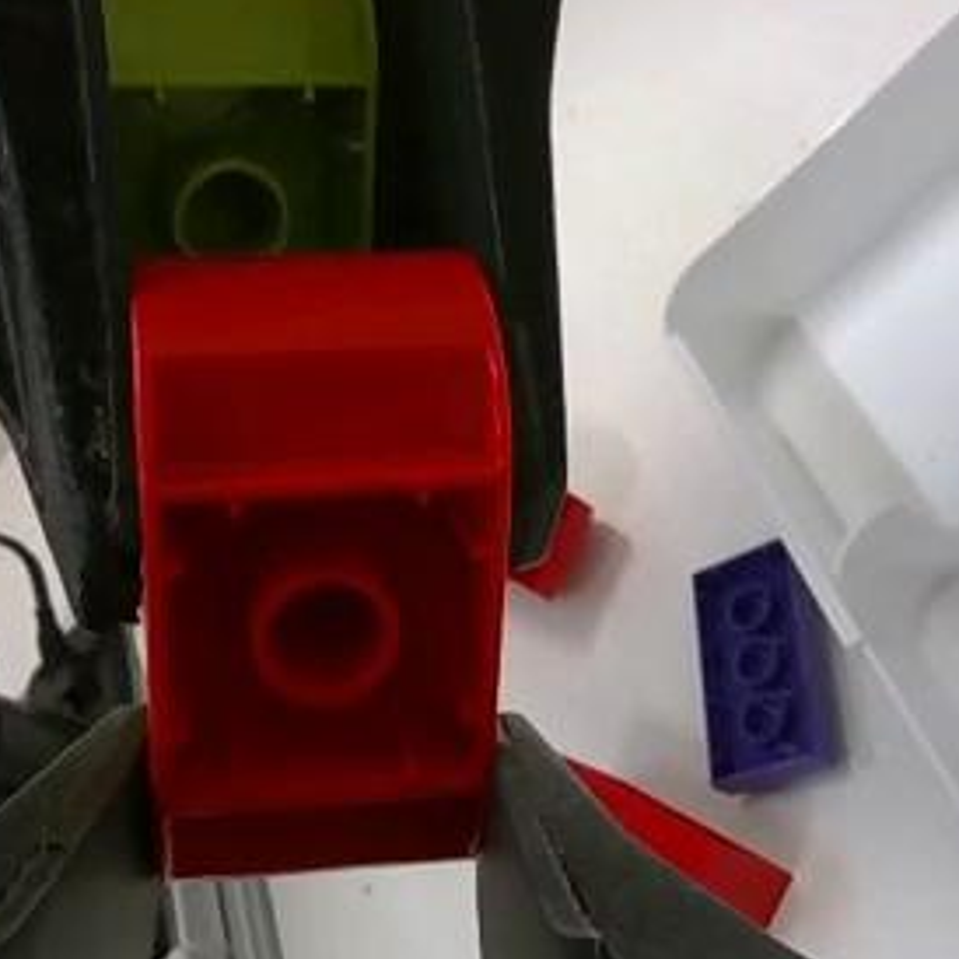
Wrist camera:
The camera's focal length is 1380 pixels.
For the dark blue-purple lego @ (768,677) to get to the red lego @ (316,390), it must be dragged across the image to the left.
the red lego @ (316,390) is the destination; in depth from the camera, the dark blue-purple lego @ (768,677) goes closer
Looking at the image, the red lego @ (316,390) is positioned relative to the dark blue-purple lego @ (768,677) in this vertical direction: up.
